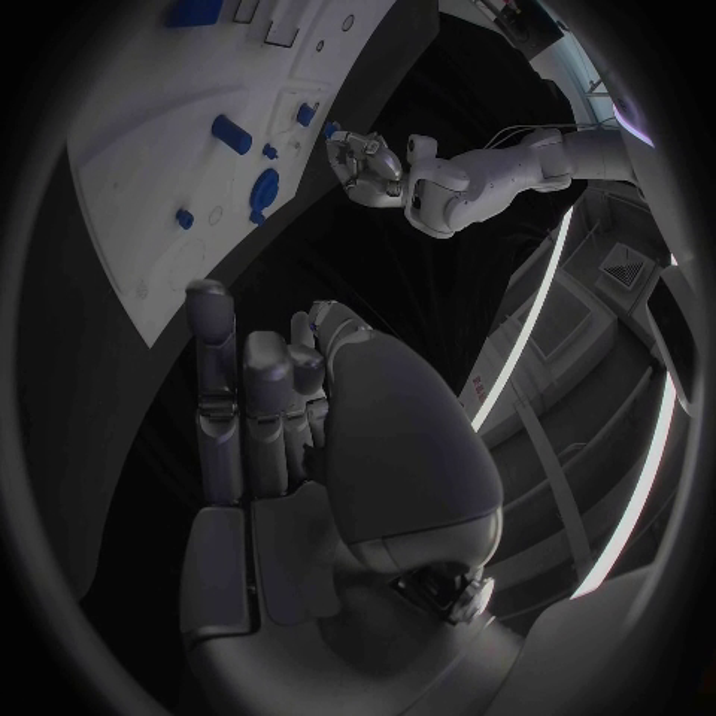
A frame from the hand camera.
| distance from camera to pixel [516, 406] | 1.866 m. |
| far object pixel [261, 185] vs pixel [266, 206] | Pixel [266, 206]. |
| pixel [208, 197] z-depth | 0.154 m. |
